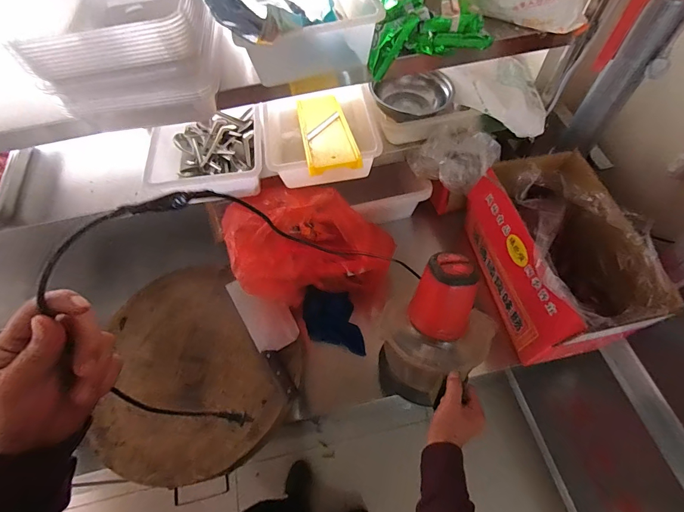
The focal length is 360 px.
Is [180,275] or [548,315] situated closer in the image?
[548,315]

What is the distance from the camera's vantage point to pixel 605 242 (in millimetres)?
733

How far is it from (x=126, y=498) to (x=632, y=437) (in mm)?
1576

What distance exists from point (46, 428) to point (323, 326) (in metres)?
0.594

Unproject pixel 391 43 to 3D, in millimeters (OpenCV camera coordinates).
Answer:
(82, -354, 591)

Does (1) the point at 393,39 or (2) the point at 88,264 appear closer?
(1) the point at 393,39

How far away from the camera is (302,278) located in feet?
2.585

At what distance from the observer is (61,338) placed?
0.898 feet

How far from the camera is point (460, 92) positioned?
2.498 feet

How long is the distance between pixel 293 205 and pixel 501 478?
1.292 m

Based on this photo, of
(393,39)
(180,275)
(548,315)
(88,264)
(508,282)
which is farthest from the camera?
(88,264)

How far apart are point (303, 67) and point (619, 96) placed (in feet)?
2.088

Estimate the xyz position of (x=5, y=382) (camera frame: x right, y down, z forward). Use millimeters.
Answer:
(-245, 92, 259)

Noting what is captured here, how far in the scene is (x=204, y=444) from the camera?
26.68 inches

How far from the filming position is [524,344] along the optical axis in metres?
0.743

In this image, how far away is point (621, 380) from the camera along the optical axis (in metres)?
0.816

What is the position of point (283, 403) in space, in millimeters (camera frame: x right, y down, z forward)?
(-115, 290, 702)

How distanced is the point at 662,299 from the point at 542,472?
948mm

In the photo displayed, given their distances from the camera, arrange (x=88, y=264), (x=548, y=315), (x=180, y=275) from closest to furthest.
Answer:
1. (x=548, y=315)
2. (x=180, y=275)
3. (x=88, y=264)

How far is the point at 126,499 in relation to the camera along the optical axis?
4.096 ft

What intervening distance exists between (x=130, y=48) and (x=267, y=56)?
19.7 centimetres

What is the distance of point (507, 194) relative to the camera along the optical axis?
2.377 feet

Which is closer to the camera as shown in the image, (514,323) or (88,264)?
(514,323)
